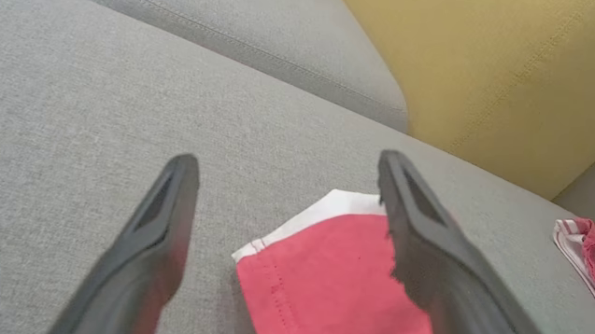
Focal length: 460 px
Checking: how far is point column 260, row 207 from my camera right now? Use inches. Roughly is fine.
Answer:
12 inches
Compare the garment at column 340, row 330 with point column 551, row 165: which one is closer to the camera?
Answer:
the garment at column 340, row 330
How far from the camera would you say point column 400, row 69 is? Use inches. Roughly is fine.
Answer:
37 inches
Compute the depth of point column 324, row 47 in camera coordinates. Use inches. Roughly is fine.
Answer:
28 inches
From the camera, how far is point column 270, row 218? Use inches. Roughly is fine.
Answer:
11 inches
